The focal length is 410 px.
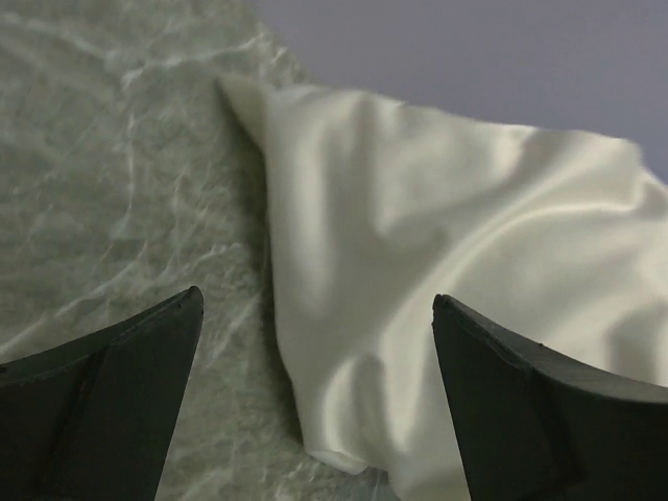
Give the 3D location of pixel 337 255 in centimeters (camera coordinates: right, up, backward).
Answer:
(0.4, -0.1, -28.6)

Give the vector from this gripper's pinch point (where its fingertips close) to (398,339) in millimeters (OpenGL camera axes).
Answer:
(48, -38, -115)

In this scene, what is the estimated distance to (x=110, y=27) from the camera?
262 mm

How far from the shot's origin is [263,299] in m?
0.339

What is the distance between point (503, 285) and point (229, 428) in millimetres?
216

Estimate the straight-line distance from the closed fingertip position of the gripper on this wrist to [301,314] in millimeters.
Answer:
145

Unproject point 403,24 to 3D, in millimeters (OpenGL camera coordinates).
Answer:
(70, 224, -398)

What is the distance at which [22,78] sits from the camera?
0.710ft

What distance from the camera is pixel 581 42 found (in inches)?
15.78

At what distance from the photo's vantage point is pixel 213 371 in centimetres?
28.7

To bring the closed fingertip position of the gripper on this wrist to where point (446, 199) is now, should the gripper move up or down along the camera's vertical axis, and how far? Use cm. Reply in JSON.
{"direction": "up", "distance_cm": 5.4}

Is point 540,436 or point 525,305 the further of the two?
point 525,305

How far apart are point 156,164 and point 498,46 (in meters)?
0.353

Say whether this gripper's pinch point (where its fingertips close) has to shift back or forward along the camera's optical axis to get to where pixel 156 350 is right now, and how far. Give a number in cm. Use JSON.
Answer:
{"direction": "back", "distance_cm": 3.8}

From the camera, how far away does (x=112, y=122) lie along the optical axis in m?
0.254

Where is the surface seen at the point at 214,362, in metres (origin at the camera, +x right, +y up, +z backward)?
(-0.084, -0.078, -0.289)

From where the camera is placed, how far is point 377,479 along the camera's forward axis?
43.4 cm

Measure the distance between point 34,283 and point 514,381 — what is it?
22.6 centimetres

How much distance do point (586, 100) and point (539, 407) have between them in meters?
0.514

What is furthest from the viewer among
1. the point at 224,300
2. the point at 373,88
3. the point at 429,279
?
the point at 373,88

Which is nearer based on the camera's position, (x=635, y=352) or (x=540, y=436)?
(x=540, y=436)

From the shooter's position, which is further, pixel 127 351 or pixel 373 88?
pixel 373 88

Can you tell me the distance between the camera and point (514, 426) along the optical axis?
8.3 centimetres

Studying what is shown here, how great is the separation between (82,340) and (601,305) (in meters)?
0.295

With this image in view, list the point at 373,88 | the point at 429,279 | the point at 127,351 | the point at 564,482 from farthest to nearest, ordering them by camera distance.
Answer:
the point at 373,88, the point at 429,279, the point at 127,351, the point at 564,482

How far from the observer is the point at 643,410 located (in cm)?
4.8
